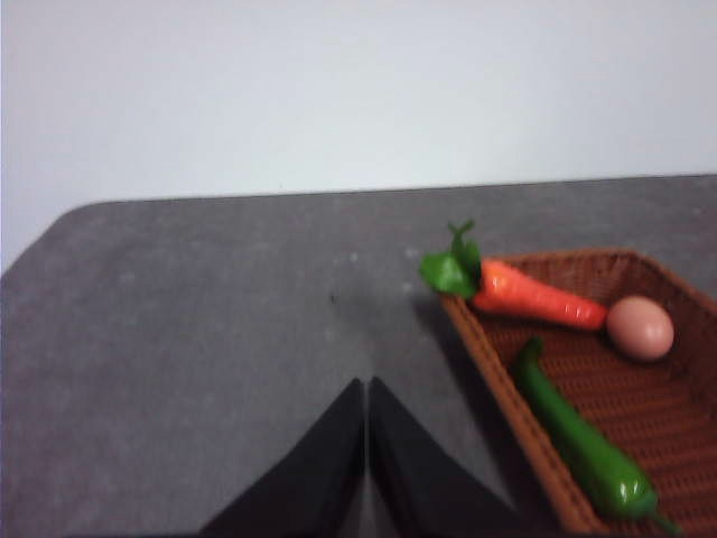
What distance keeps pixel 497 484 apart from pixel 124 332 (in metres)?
0.334

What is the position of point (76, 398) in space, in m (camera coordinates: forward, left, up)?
(0.382, 0.216, -0.096)

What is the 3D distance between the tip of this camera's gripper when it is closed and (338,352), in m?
0.308

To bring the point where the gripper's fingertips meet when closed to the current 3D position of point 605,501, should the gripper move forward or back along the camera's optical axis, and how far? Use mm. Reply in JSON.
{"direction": "forward", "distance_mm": 147}

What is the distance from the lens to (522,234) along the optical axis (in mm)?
615

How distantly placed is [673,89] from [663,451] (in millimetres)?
594

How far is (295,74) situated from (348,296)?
0.327 m

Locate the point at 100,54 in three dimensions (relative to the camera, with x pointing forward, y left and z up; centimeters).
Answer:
(62.3, 32.5, 26.3)

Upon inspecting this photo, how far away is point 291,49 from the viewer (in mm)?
643

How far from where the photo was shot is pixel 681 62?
0.700 meters

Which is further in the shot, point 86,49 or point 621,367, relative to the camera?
point 86,49

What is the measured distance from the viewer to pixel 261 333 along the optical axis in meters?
0.451

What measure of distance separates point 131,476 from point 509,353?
28.2cm

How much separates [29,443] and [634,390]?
0.421 m

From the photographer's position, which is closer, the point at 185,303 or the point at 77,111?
the point at 185,303

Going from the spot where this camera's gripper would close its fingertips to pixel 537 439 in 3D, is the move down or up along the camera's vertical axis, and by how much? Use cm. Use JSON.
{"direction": "down", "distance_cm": 5.9}

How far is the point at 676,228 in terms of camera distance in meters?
0.627

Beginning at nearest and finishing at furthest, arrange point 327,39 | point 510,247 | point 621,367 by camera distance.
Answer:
point 621,367, point 510,247, point 327,39

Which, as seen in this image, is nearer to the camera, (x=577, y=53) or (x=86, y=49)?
(x=86, y=49)

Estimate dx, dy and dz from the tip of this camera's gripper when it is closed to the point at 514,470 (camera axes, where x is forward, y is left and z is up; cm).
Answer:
(20.1, -9.3, -9.8)

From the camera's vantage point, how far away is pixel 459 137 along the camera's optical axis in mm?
721

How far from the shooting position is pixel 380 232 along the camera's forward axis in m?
0.624

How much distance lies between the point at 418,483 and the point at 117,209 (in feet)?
2.348

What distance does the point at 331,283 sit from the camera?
1.714 ft

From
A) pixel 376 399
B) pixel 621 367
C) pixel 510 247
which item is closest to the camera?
pixel 376 399

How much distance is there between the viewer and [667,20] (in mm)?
670

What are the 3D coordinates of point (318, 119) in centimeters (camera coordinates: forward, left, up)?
(68.7, 6.5, 20.3)
